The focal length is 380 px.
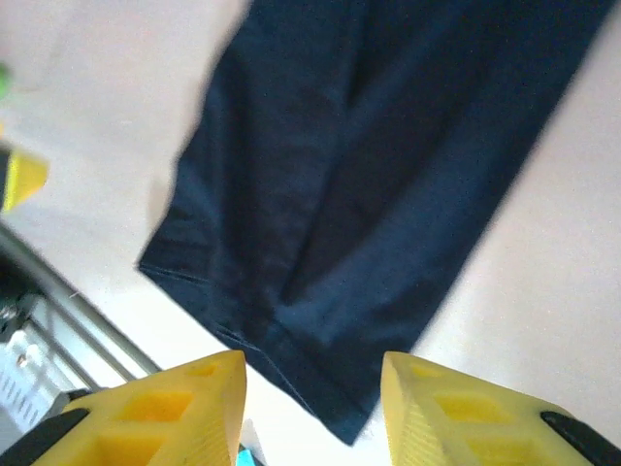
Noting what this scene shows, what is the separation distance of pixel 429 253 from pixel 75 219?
34.5 cm

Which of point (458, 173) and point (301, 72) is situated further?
point (301, 72)

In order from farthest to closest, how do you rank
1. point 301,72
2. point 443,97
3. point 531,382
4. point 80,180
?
point 80,180
point 301,72
point 443,97
point 531,382

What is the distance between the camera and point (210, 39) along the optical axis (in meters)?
0.350

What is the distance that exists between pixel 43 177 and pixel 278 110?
16.8 cm

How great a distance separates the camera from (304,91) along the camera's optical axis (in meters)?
0.293

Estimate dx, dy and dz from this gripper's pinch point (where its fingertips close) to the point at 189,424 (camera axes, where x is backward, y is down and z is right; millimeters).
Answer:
(34, -3, -20)

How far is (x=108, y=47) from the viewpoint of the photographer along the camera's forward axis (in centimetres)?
40.7

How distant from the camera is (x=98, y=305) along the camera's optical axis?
0.352 metres

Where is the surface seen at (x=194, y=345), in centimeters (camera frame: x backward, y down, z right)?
(-30.2, 8.9, -9.1)

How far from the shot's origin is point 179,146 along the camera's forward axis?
13.53 inches

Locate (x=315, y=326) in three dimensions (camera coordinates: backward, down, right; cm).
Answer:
(-26.0, 6.4, 0.5)

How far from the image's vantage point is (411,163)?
25.1 centimetres

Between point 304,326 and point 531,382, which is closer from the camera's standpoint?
point 531,382

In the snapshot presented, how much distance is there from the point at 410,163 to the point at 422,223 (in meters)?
0.041

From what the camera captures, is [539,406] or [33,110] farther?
[33,110]

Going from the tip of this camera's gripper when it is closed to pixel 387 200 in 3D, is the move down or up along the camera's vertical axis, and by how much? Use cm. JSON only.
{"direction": "up", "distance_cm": 5.5}

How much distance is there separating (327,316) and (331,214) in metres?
0.071

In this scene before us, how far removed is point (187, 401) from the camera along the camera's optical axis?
7.0cm

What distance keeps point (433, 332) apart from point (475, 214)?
7.8cm

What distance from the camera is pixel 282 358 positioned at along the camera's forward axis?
0.264 meters

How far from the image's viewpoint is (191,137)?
0.334 metres

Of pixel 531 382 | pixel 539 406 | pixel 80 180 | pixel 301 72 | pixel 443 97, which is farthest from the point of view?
pixel 80 180

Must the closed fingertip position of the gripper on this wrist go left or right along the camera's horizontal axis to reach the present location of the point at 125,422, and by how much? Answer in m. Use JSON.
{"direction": "left", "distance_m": 0.031}

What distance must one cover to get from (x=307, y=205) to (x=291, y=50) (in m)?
0.127

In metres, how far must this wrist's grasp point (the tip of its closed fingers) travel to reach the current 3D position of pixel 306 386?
0.174

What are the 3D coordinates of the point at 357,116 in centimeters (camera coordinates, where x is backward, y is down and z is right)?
(-27.2, -8.3, 3.5)
